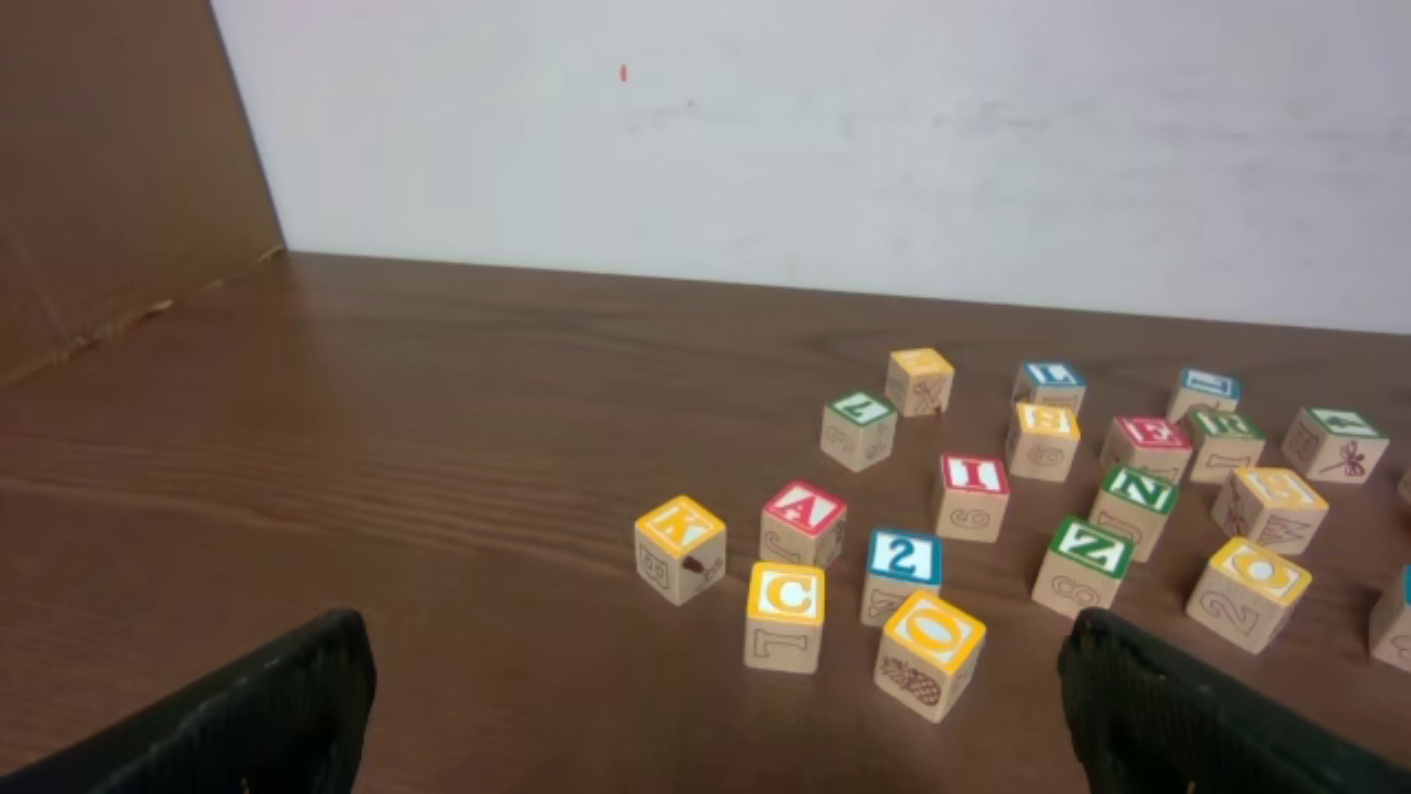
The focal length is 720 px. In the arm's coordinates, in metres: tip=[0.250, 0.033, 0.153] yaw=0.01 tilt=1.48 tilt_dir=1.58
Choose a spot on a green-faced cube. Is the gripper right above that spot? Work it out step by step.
Green-faced cube: at (1334, 442)
Where the gripper would land: below the picture
Error right in the picture ≈ 0.339 m
Error up in the picture ≈ 0.250 m
Picture right, in the arm's axes = (cos(yaw), sin(yaw)) = (cos(0.01), sin(0.01)) = (1.000, 0.010)
Picture up, in the arm's axes = (-sin(yaw), cos(yaw)) = (-0.010, 1.000)
Move = error right × picture right + error up × picture up = 0.339 × (1.000, 0.010) + 0.250 × (-0.010, 1.000) = (0.337, 0.253) m
Goal = tip + move = (0.250, 0.033) + (0.337, 0.253) = (0.587, 0.286) m
Distance to move = √(0.337² + 0.253²) = 0.421 m
Lined up (within 0.02 m)? 0.421 ≥ 0.02, so no
